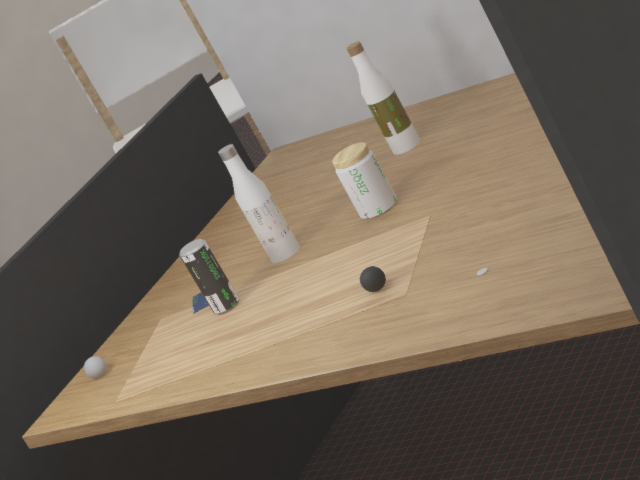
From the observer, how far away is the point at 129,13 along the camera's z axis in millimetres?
5123

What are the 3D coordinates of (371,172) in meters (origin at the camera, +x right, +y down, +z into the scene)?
(0.092, -0.121, 3.075)

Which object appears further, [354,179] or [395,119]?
[395,119]

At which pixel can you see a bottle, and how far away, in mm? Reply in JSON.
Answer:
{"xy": [383, 103], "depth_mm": 3306}

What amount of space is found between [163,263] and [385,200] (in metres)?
0.653

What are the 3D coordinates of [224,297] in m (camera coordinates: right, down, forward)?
(-0.170, 0.102, 3.043)

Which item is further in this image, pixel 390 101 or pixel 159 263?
pixel 159 263

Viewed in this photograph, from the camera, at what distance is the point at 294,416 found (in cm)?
379.9

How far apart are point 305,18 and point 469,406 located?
2.934 feet

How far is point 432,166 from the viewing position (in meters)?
3.197

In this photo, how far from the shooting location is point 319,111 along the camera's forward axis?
369.4 cm

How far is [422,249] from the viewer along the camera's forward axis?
9.413 feet

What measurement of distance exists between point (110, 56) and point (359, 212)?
2.206 metres

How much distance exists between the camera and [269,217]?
312.0 centimetres

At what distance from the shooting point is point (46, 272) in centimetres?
328.1

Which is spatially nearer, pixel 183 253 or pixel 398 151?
pixel 183 253

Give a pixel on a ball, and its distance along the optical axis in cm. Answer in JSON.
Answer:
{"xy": [95, 367], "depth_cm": 306.3}

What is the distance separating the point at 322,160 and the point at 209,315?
1.942ft

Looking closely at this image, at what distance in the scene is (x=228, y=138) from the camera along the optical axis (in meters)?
3.824
